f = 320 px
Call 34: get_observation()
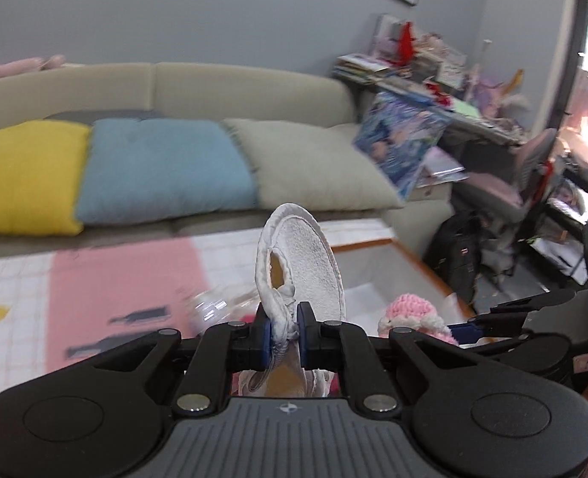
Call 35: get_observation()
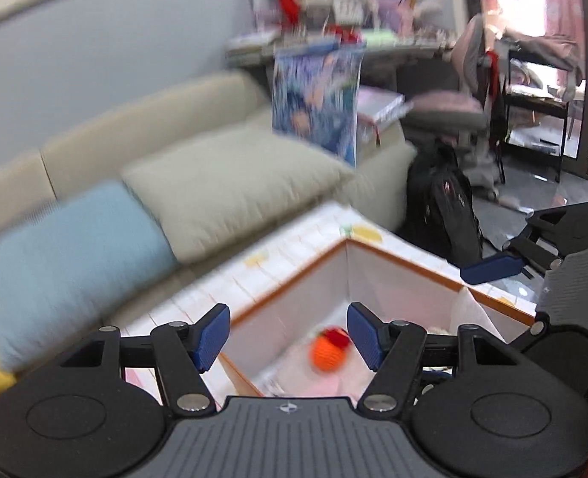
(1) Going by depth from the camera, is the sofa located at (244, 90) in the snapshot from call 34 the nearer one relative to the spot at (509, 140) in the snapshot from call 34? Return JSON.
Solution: {"value": true}
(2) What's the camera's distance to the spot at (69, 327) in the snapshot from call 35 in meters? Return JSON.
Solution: {"value_m": 0.43}
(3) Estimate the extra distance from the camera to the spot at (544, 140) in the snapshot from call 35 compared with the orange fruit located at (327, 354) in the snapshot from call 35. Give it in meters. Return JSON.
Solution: {"value_m": 1.13}
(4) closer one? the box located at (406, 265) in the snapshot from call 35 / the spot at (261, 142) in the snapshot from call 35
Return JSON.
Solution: {"value": "box located at (406, 265) in the snapshot from call 35"}
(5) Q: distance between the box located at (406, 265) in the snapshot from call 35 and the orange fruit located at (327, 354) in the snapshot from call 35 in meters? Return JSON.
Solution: {"value_m": 0.13}
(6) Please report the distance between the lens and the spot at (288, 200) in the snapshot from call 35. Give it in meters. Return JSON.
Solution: {"value_m": 0.64}
